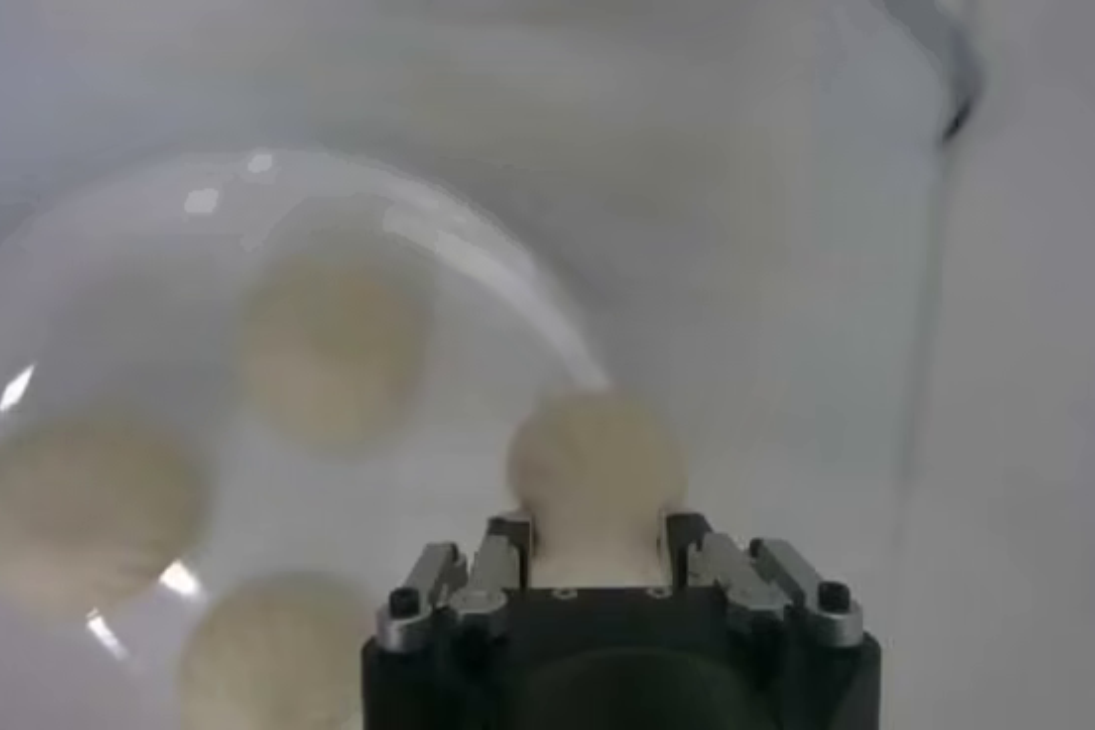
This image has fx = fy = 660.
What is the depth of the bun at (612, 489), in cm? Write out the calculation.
Real span ≈ 6.2 cm
Edge pixels: (510, 489), (685, 489)
Apparent span = 685 − 510 = 175 px
Depth = focal length × real span ÷ apparent span = 660 × 6.2 ÷ 175 = 23.4 cm
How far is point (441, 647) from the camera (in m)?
0.142
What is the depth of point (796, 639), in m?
0.145
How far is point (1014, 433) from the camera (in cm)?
43.5
